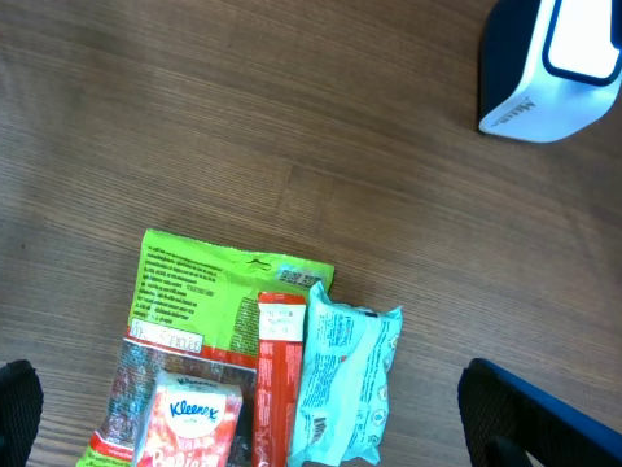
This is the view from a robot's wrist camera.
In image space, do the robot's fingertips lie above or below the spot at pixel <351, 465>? above
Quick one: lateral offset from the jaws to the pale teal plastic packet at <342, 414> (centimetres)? right: 6.4 centimetres
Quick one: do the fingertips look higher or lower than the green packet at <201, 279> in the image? lower
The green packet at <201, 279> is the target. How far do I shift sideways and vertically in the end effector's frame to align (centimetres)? left: 3.4 centimetres / down: 8.1 centimetres
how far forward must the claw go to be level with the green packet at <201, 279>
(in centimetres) approx. 17.2 centimetres
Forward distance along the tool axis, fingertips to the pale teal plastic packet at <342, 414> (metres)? approx. 0.137 metres
